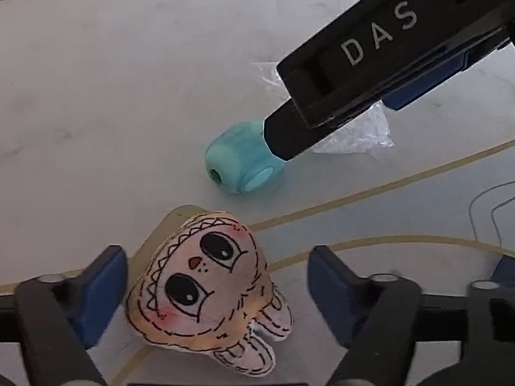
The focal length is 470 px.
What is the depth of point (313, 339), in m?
0.16
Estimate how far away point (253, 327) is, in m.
0.15
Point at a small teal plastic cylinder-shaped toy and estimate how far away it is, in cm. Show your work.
Pixel: (238, 162)
Edge pixels: (226, 130), (258, 189)
Apparent size = sqrt((258 - 226)^2 + (189 - 130)^2) = 67 px
Real size ≈ 3.0 cm
Distance from the camera = focal length * real size / apparent size = 470 * 3.0 / 67 = 21.0 cm
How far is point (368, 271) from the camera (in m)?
0.18
